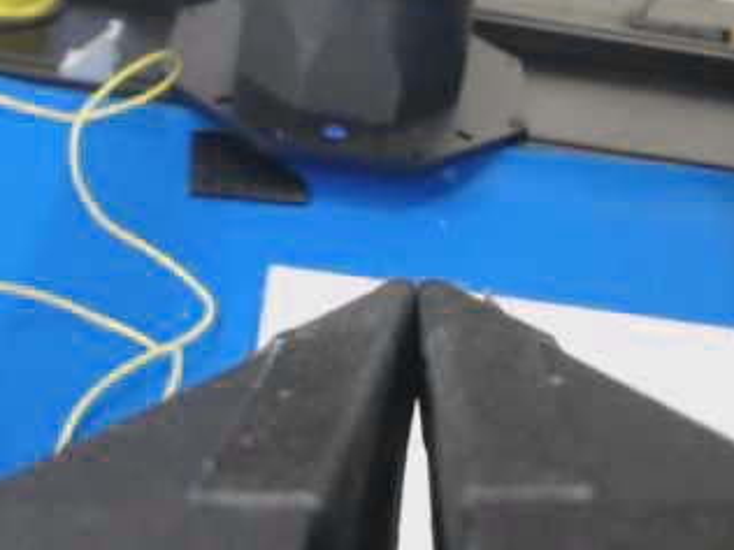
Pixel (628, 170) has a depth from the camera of 82cm.
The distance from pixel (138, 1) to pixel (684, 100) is 34cm.
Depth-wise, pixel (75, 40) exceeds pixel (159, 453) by 76cm.
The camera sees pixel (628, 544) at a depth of 8cm.
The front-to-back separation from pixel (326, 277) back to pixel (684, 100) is 24cm.
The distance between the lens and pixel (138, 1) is 91cm.
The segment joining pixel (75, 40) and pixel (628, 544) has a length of 81cm.
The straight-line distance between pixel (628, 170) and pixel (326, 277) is 22cm.
